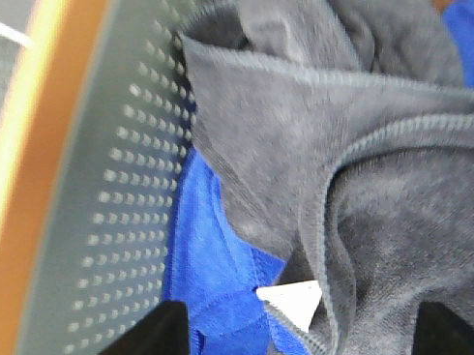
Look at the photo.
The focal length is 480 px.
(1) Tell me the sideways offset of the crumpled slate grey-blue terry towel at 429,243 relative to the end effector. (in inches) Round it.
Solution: 2 inches to the right, approximately.
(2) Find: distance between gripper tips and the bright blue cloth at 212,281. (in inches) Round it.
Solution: It's 7 inches.
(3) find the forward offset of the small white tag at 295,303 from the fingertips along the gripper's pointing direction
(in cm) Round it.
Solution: Around 7 centimetres to go.
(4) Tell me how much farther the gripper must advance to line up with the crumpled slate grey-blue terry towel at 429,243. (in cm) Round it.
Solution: 9 centimetres from the fingertips.
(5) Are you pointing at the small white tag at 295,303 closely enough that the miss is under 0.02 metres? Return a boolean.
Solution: False
